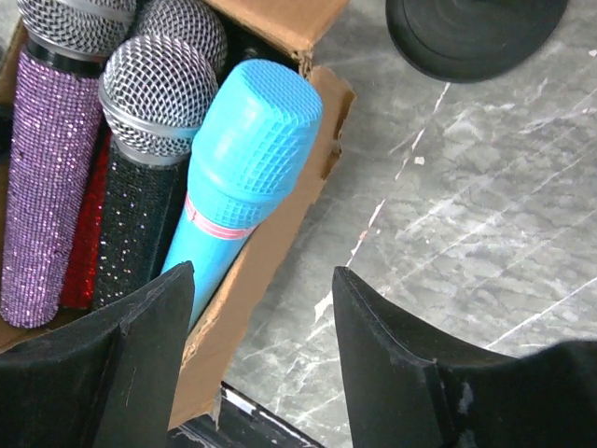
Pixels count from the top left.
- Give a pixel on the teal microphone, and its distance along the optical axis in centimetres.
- (x=238, y=177), 15.7 centimetres
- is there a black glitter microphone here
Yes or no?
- yes
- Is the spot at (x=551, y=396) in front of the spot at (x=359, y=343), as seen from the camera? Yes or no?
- yes
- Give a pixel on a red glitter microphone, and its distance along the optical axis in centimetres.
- (x=84, y=252), 25.4 centimetres
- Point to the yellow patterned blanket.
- There isn't a yellow patterned blanket in this view.
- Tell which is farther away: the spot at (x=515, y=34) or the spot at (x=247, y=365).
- The spot at (x=247, y=365) is more distant.
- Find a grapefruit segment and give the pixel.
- This image doesn't seem to have a grapefruit segment in it.
